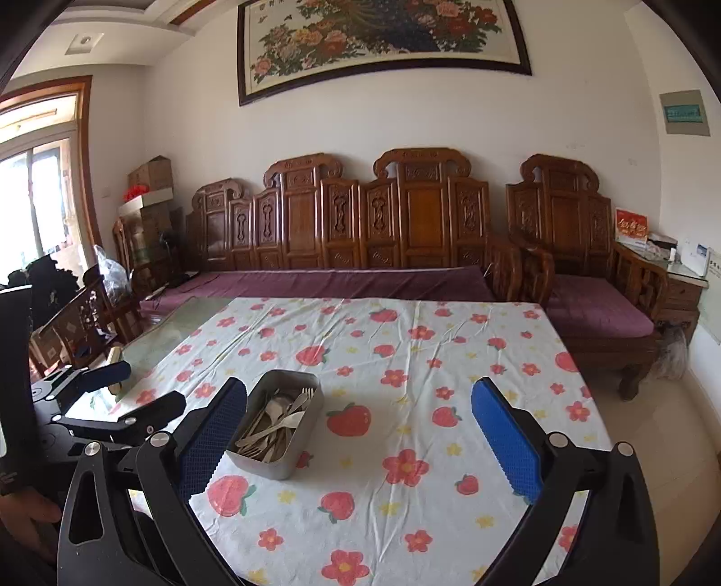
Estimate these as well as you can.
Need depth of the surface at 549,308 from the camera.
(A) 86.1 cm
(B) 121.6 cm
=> A
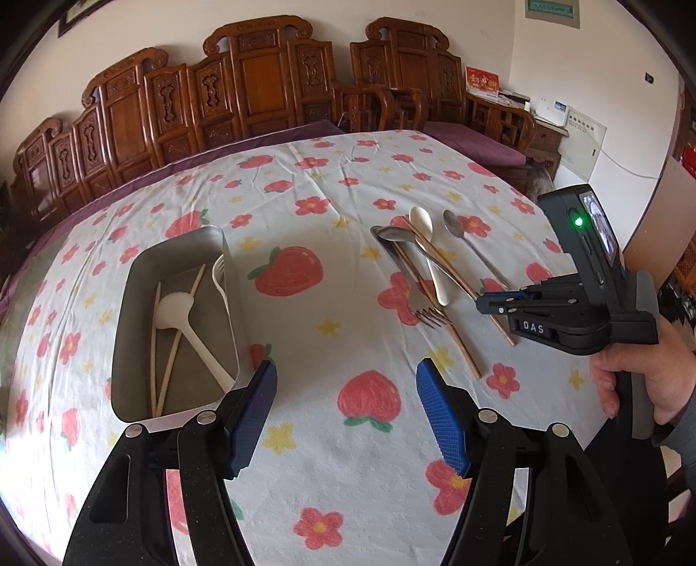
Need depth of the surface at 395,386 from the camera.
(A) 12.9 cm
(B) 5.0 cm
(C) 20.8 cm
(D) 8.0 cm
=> C
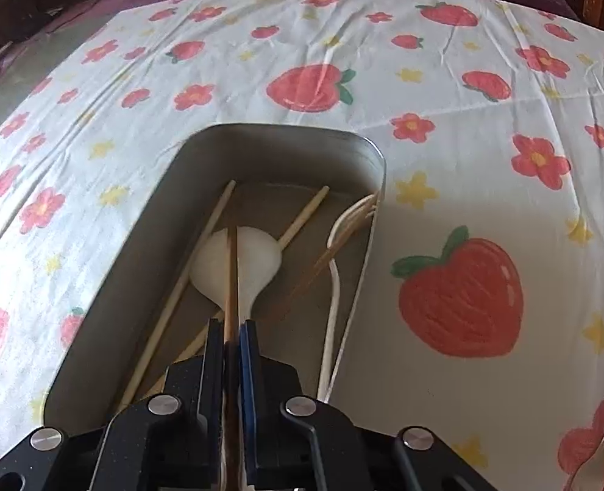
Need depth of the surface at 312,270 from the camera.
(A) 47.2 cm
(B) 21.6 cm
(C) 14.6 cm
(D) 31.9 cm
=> B
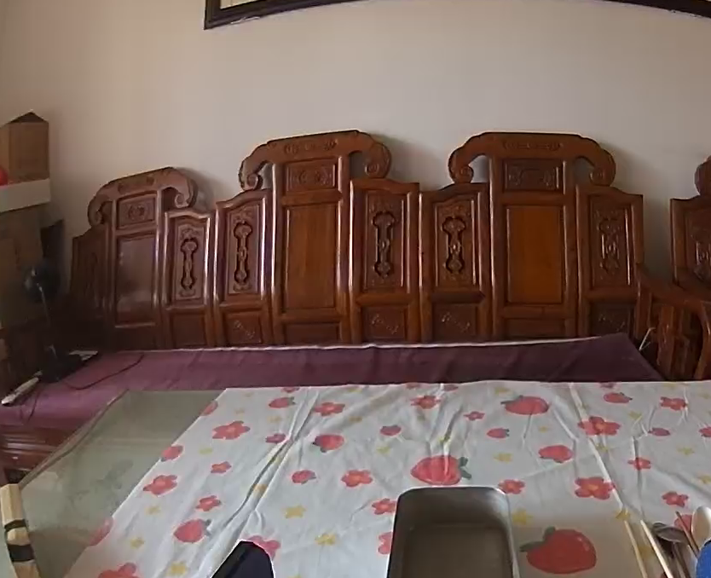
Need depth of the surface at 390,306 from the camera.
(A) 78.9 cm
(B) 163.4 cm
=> B
